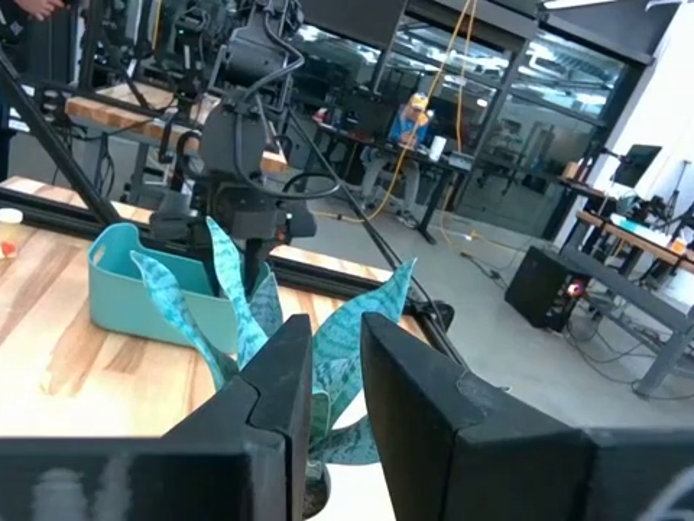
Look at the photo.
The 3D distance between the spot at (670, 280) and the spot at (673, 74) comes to 2.7 metres.
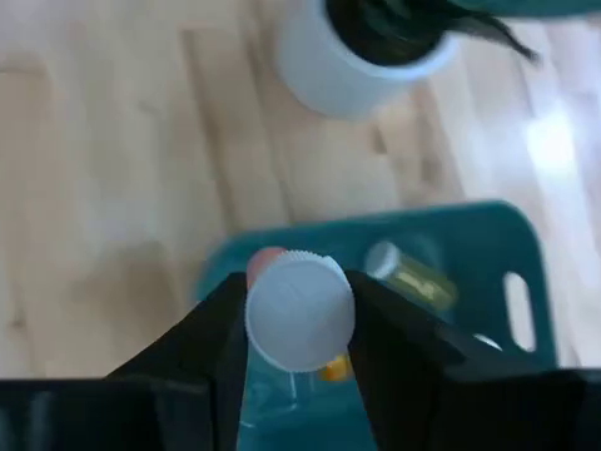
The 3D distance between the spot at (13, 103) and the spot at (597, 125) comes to 0.5 metres.
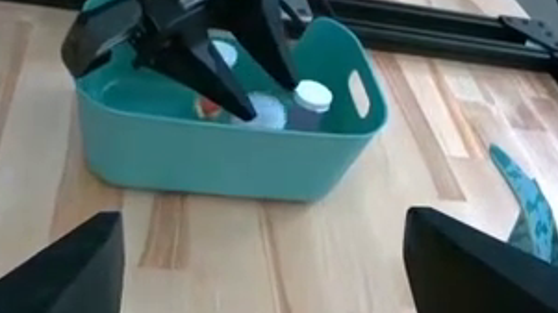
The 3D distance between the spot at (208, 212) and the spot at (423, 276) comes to 0.3 metres.
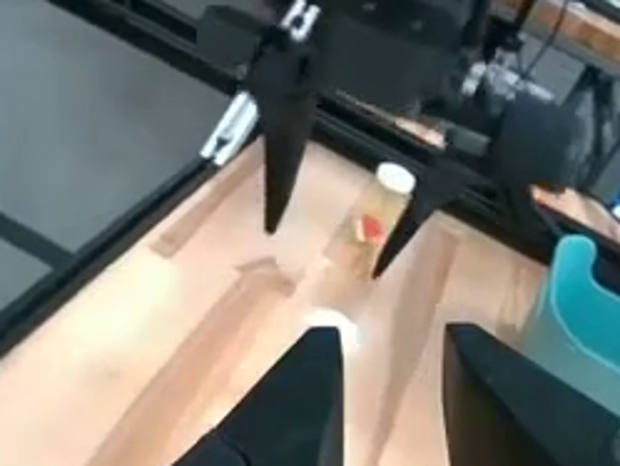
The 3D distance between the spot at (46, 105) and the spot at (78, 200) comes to 0.4 metres.
